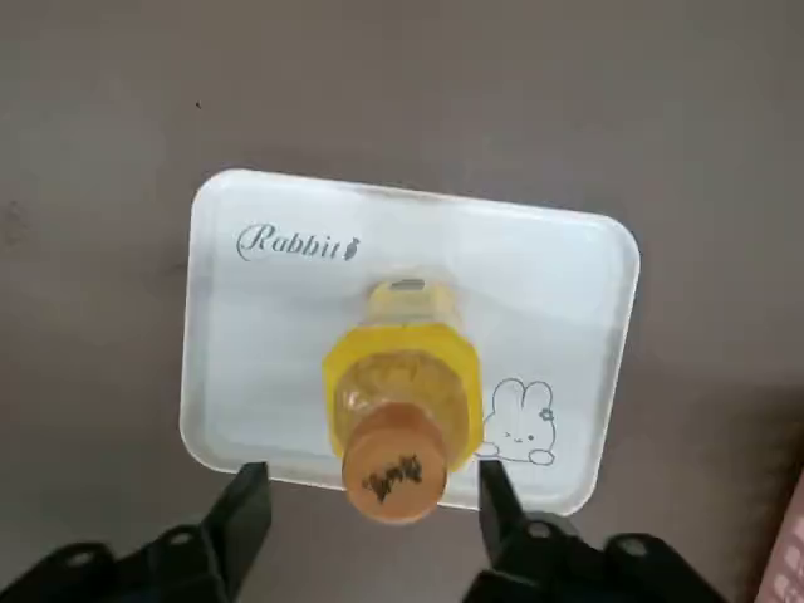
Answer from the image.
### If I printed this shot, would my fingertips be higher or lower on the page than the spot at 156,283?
lower

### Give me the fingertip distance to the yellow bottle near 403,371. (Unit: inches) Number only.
1.4

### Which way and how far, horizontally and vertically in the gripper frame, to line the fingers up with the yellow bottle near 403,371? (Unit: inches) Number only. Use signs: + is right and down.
[0.3, -1.1]

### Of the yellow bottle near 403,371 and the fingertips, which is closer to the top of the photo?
the yellow bottle near 403,371

